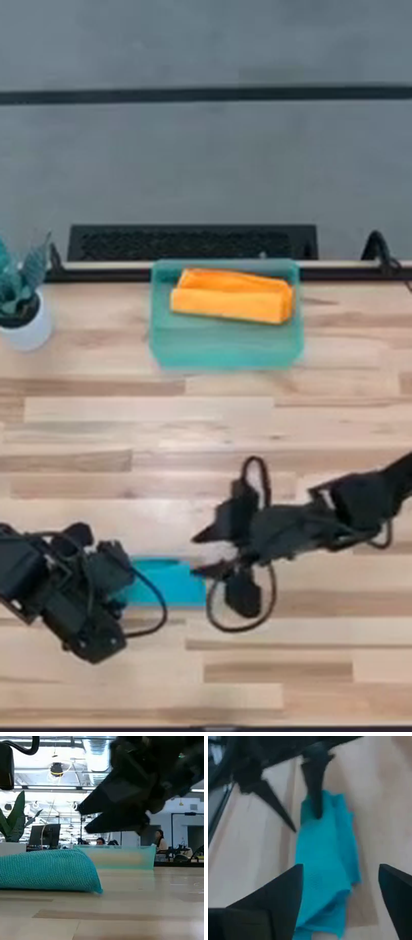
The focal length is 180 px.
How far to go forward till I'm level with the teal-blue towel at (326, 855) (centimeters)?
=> 8.0 centimeters
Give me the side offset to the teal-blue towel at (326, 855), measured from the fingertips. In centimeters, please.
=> 0.8 centimeters left
